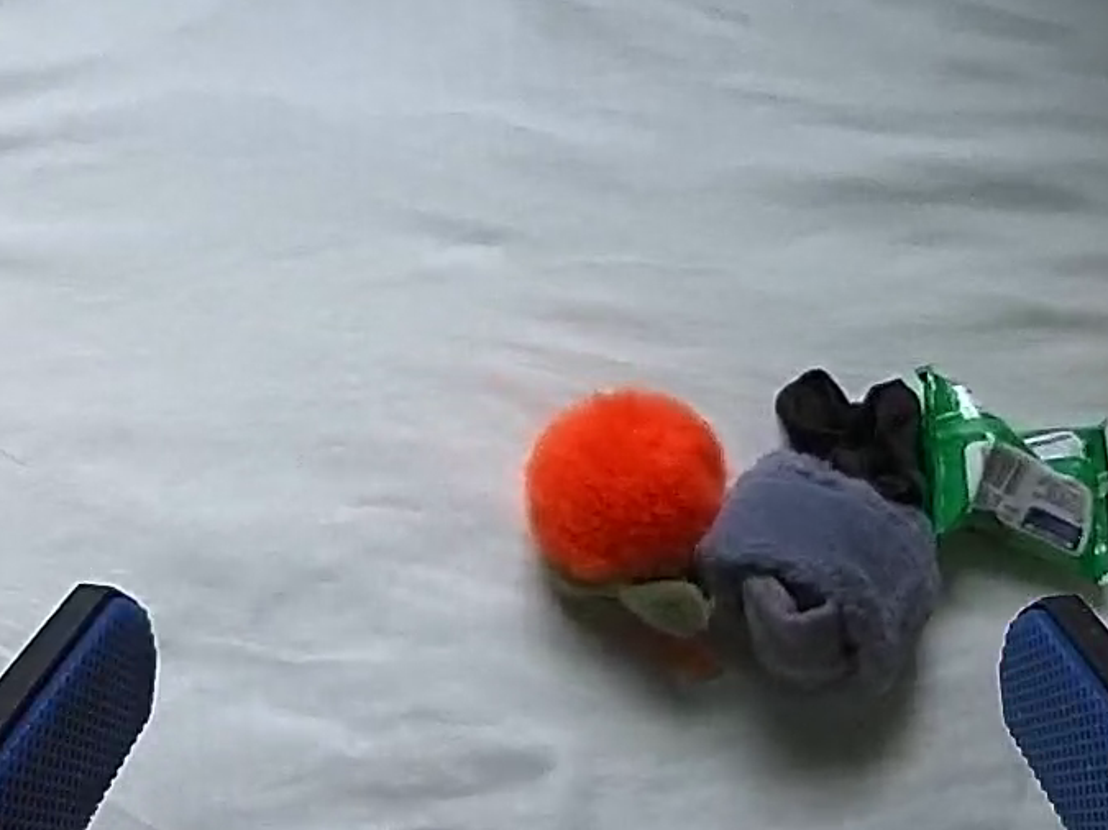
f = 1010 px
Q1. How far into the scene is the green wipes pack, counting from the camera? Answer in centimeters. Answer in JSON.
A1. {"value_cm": 38.2}

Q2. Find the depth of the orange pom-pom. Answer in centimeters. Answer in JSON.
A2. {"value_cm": 34.3}

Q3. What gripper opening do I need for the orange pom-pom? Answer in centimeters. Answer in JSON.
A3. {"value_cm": 7.1}

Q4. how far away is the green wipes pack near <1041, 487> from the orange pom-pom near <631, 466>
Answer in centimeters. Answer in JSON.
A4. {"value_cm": 17.8}

